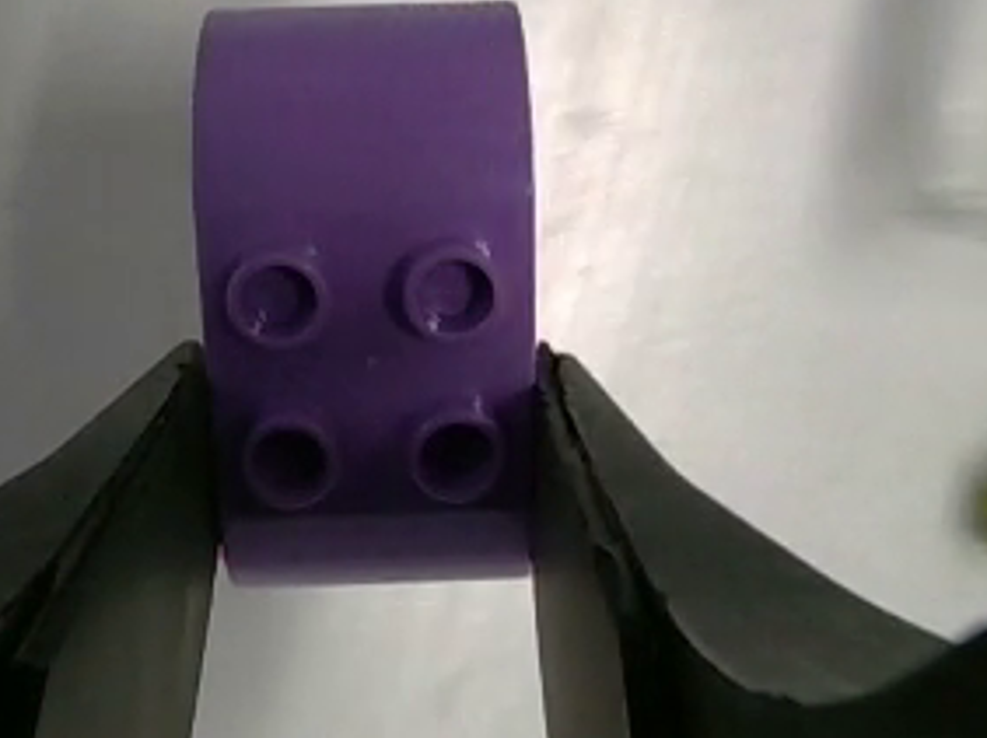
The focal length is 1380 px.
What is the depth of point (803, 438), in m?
0.244
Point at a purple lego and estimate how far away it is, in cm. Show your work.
Position in the image: (362, 131)
Endpoints: (358, 7), (375, 577)
Apparent size = √((375 - 358)² + (577 - 7)²) = 570 px
Actual size ≈ 5.7 cm
Distance from the camera = focal length × actual size / apparent size = 1380 × 5.7 / 570 = 13.8 cm
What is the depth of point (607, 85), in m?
0.233
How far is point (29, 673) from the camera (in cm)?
7.7
